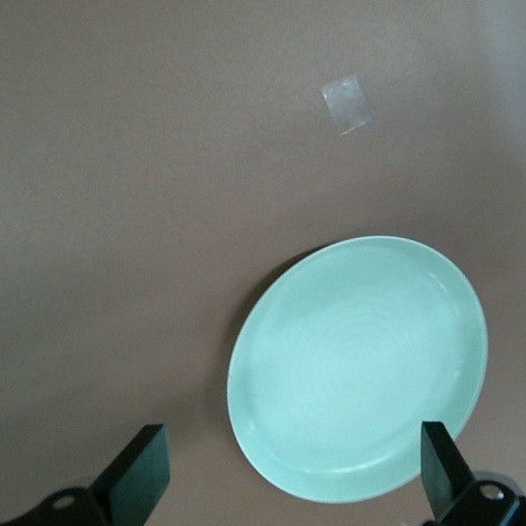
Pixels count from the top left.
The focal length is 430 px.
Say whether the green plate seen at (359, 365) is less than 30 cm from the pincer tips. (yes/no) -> Yes
